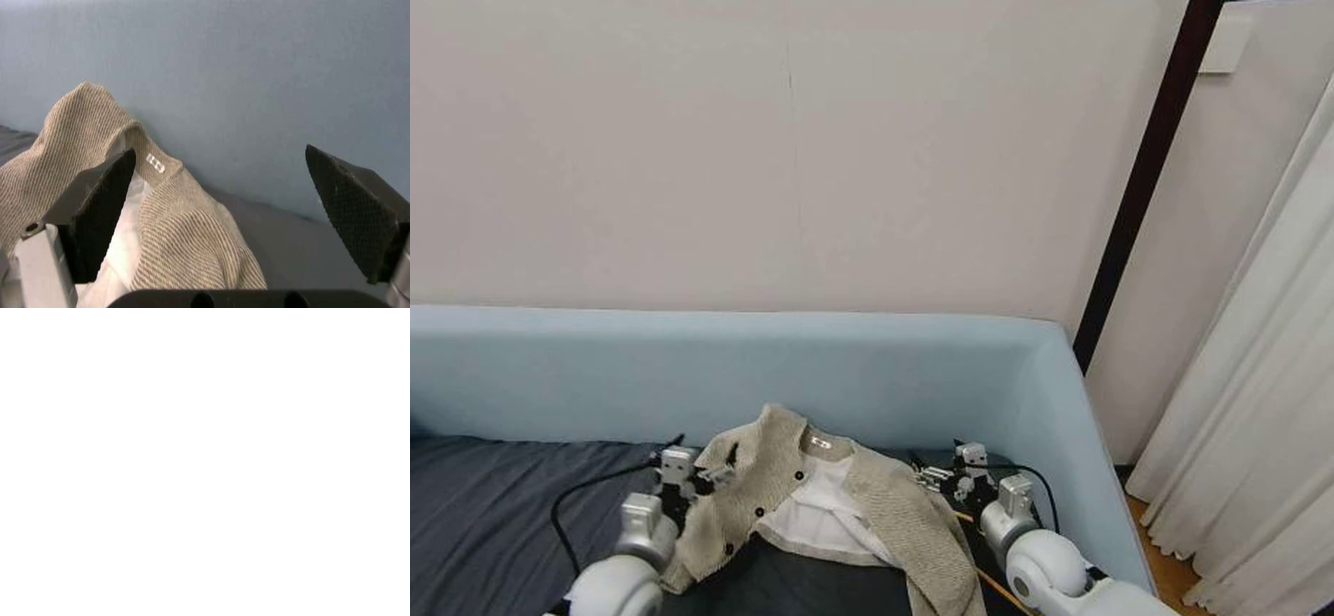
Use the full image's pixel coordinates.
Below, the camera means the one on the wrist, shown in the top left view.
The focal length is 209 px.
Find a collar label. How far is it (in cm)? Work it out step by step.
Position in the image: (156, 164)
Opposite edges: (147, 156), (164, 171)
Size in pixels = √((164 - 147)² + (171 - 156)²) = 23 px
True size ≈ 5.4 cm
Distance = focal length · true size / size in pixels = 209 · 5.4 / 23 = 49.1 cm
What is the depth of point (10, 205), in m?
0.389
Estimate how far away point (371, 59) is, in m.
0.322
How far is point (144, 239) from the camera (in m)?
0.265
